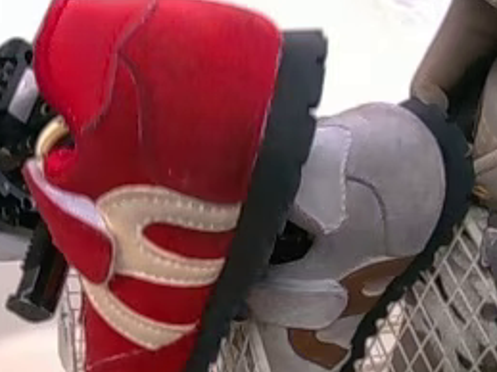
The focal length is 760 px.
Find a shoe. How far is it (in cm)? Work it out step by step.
Pixel: (162, 179)
Opposite edges: (33, 196), (281, 227)
Span in the image = √((281 - 33)² + (227 - 196)²) = 250 px
Actual span ≈ 6.2 cm
Depth = focal length · actual span / span in the image = 760 · 6.2 / 250 = 18.8 cm
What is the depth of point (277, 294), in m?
0.250
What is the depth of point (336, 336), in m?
0.273
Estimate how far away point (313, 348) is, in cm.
27.5
